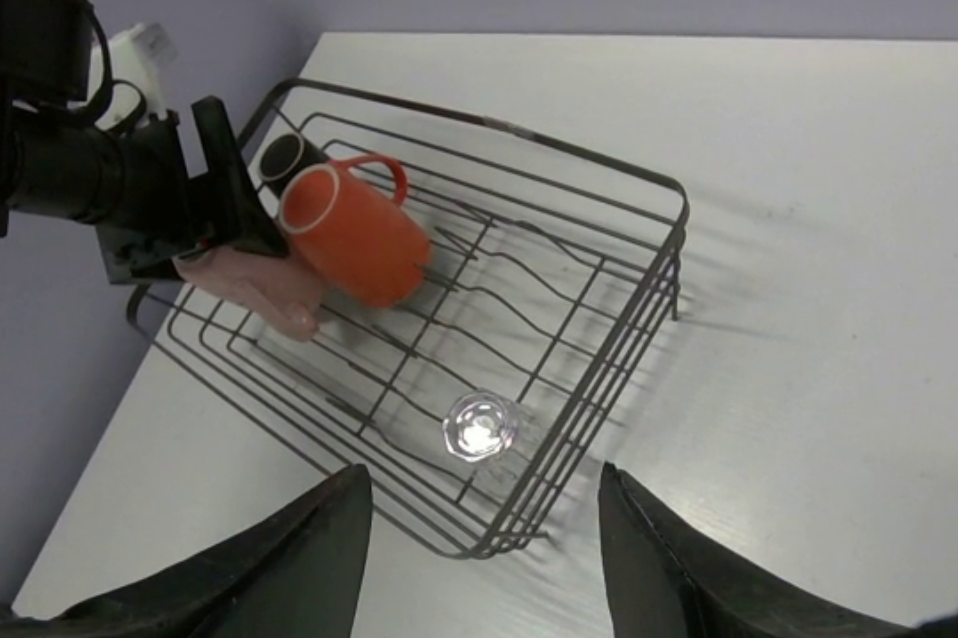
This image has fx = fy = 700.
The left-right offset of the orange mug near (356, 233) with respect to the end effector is 10.7 cm to the left.
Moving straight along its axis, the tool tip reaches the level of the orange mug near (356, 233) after 33.4 cm.
